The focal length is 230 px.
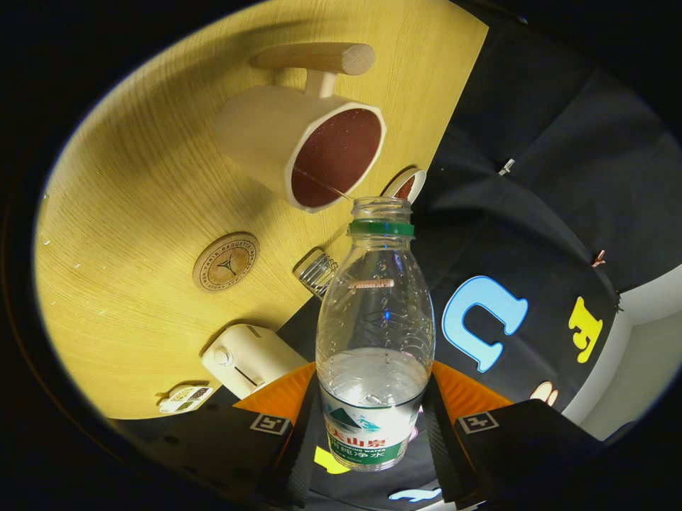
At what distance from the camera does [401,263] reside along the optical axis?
0.336 ft

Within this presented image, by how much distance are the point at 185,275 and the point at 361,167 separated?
20.6 centimetres

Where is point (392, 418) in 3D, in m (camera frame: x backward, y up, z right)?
(-0.086, -0.092, 0.022)

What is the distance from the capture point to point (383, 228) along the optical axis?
10.1 cm

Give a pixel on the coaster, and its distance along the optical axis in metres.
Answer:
(226, 262), 0.246 metres

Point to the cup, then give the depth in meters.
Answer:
(300,145), 0.087 meters

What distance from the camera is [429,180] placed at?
86.0cm

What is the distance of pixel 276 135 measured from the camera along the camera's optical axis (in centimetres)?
9.1

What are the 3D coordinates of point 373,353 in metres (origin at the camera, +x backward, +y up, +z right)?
(-0.092, -0.048, 0.013)

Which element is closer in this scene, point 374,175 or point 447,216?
point 374,175

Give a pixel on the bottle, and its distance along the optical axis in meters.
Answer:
(374, 341), 0.093 meters

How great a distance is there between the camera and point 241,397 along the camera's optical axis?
0.888ft

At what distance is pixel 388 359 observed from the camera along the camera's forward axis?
0.090 meters

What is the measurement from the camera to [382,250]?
10.4 centimetres

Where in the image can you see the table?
(126, 213)

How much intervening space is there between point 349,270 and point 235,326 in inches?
12.04

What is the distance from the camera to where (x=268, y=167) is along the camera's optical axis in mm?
101

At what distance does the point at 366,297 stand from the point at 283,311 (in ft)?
1.403

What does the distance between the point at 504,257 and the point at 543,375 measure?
57.9 centimetres

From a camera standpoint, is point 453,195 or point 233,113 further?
point 453,195

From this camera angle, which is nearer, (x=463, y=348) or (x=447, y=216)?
(x=463, y=348)
